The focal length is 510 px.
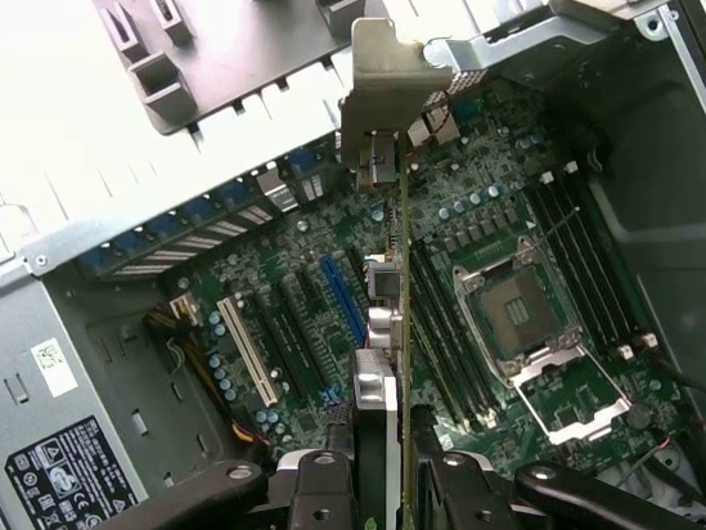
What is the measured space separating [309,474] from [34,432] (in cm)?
20.1

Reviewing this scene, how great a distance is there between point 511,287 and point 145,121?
1.035 feet

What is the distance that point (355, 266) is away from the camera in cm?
38.3

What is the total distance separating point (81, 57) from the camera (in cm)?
40.3

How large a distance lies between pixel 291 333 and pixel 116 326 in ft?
0.432

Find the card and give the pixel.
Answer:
(382, 342)

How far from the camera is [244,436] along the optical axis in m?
0.348

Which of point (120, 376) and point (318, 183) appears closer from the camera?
point (120, 376)

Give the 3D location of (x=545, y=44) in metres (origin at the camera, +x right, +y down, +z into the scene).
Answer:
(0.101, -0.116, 0.266)

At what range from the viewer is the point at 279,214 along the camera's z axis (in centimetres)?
37.3

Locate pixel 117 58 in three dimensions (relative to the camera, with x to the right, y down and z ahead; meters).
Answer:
(-0.189, -0.166, 0.403)

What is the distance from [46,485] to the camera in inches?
9.35

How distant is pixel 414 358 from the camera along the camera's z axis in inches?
15.22

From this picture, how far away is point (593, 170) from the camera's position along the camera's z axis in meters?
0.378

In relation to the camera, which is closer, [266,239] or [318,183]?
[318,183]

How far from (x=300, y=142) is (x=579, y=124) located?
0.232 meters

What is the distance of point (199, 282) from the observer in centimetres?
38.2

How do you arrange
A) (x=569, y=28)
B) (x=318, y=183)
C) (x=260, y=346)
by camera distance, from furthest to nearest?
1. (x=260, y=346)
2. (x=318, y=183)
3. (x=569, y=28)

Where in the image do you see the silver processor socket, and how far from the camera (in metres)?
(518, 308), 0.387 metres
